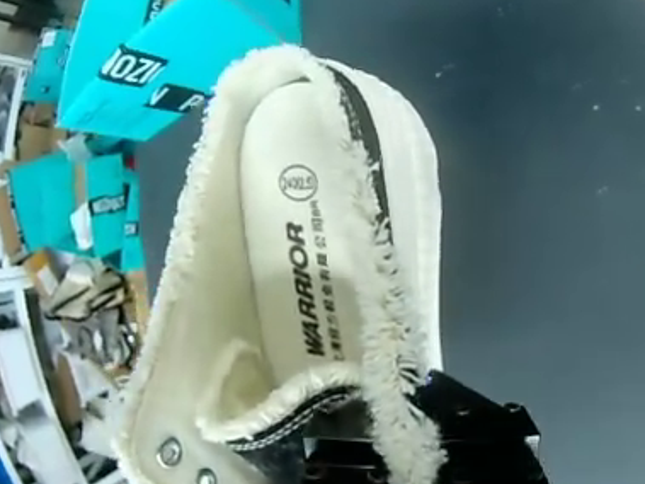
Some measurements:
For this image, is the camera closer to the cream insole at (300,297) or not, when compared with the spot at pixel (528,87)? Yes.
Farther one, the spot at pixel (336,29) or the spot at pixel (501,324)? The spot at pixel (336,29) is deeper.
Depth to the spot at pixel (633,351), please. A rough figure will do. Approximately 216 millimetres.
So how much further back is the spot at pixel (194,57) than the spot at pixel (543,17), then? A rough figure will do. Roughly 77 millimetres farther from the camera.
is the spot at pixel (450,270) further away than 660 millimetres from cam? No.
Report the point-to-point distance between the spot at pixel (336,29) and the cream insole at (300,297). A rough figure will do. Straight line: 315 millimetres.
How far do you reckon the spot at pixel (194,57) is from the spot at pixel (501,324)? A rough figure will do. Looks like 387 millimetres.
